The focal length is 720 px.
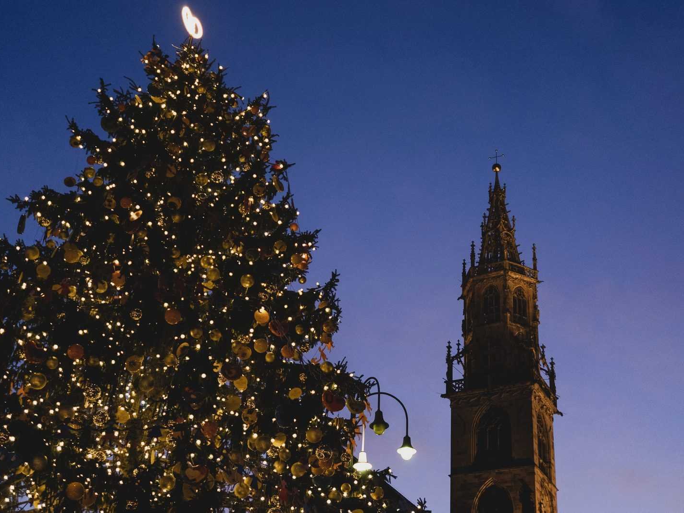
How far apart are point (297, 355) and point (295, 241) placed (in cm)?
182

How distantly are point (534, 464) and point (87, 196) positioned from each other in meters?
31.6

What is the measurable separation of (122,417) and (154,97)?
4.66 meters

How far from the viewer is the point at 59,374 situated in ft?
28.1

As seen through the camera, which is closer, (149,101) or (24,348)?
(24,348)

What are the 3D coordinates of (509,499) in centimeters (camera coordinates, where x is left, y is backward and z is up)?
(-838, -3573, -1213)

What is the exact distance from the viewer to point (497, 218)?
48518mm

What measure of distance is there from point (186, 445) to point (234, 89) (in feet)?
18.9

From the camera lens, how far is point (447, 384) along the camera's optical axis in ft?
133

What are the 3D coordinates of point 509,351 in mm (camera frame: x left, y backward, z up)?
(-9480, -40403, -5351)

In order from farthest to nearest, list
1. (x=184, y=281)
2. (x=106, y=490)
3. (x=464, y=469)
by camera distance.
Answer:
(x=464, y=469) > (x=184, y=281) > (x=106, y=490)

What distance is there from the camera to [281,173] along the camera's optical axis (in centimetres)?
1146

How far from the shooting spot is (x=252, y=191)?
10.6 meters

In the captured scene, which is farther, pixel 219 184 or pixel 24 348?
pixel 219 184

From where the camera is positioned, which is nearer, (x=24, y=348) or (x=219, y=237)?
(x=24, y=348)

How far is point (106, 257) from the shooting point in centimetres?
941

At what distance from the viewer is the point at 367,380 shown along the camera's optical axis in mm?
9997

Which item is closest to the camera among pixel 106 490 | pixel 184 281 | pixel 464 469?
pixel 106 490

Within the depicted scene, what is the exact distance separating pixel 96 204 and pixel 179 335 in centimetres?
207

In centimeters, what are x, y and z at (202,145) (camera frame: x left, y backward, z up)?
(203, -1048, 162)

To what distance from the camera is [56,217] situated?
30.8 ft

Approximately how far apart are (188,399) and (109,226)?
2.53 meters

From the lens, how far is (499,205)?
49701 millimetres
